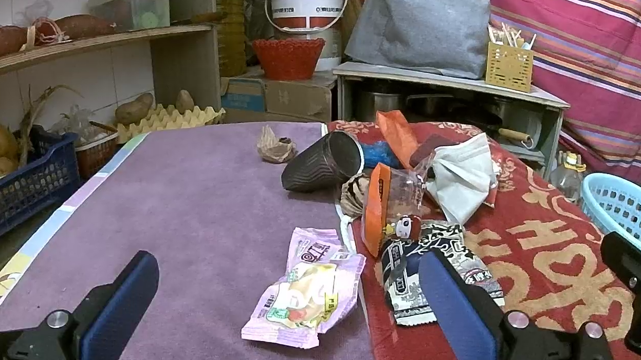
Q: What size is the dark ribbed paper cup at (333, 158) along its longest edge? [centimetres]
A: 9.9 cm
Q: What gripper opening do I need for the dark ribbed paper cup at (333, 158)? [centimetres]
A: 5.2 cm
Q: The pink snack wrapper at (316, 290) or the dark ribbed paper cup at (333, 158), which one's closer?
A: The pink snack wrapper
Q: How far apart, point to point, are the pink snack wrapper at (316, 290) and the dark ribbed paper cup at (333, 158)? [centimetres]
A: 15.9 cm
